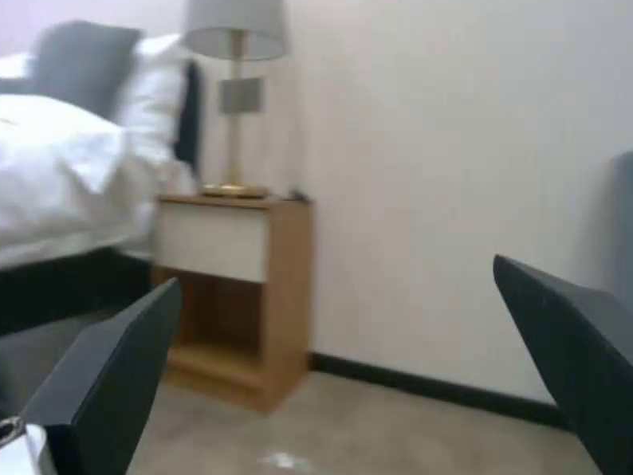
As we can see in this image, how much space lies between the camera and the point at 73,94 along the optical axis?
1167 mm

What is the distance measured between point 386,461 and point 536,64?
0.88 metres

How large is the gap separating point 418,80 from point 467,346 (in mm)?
614

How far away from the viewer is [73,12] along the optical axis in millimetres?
1687

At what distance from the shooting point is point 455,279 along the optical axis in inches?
46.39

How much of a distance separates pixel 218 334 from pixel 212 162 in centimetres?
48.0

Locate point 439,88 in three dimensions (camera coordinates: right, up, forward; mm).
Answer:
(365, 334, 1170)

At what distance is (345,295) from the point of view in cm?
130.7

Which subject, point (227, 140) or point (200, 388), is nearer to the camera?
point (200, 388)

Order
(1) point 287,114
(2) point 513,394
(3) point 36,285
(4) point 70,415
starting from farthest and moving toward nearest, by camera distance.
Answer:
(1) point 287,114
(2) point 513,394
(3) point 36,285
(4) point 70,415

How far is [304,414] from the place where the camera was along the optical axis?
1.08m

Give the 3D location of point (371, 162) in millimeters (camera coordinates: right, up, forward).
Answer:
(173, 179, 1257)

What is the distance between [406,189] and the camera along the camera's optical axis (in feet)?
4.01

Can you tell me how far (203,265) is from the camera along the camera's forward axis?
43.48 inches

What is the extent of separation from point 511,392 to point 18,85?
5.757 feet

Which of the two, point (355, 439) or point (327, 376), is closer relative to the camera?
point (355, 439)

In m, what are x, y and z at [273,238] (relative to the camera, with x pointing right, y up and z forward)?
(-0.117, -0.002, 1.054)

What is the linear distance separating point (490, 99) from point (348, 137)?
42.4 cm

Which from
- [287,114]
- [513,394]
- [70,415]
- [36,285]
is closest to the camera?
[70,415]

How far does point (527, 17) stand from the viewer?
1.07 metres

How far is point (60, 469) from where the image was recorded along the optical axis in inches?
2.90

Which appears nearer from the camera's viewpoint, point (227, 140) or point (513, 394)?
point (513, 394)

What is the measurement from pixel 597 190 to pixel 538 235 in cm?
16.1
